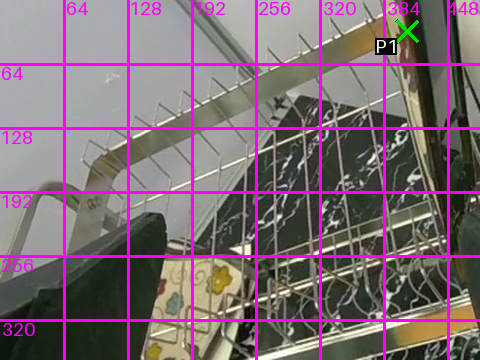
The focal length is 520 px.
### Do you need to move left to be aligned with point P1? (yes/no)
no

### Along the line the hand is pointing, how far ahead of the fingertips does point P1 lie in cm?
approximately 5.3 cm

